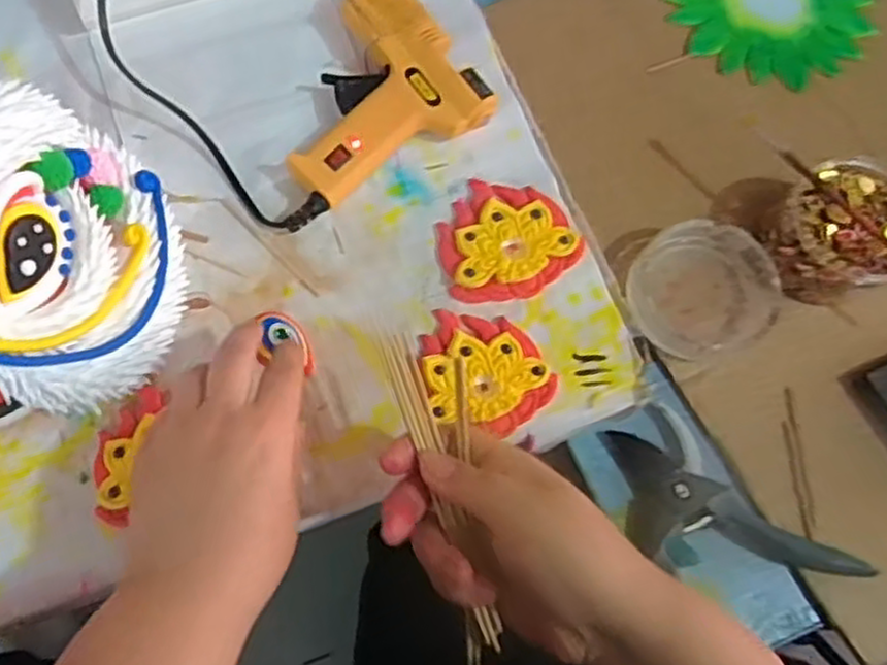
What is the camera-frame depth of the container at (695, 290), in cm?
59.6
